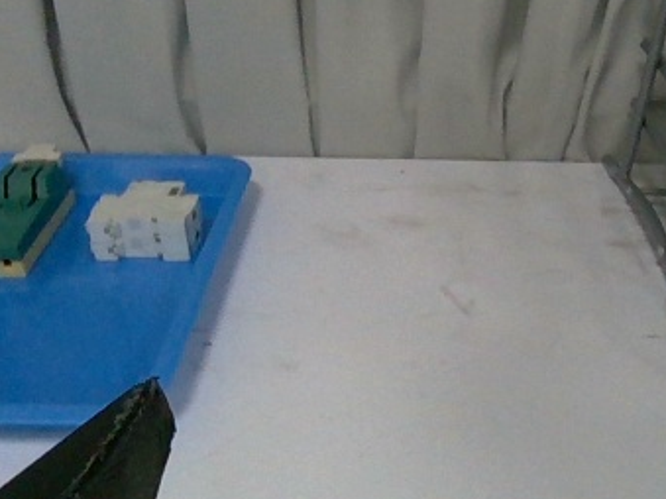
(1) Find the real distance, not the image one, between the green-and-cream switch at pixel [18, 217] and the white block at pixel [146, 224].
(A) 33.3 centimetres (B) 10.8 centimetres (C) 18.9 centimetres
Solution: B
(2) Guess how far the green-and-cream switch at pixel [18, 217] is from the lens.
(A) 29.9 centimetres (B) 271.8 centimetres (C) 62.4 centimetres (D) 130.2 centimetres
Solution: C
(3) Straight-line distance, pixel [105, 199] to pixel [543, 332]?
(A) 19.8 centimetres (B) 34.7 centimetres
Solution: B
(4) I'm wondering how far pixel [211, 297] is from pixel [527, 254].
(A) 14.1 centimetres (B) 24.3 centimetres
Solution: B
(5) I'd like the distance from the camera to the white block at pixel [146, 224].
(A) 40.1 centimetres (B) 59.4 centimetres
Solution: B
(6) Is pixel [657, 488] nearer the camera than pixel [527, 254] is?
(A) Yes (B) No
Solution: A
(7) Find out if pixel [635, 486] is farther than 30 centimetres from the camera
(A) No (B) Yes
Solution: B
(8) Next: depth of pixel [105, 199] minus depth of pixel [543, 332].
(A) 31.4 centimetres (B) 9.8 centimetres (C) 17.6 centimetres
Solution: B
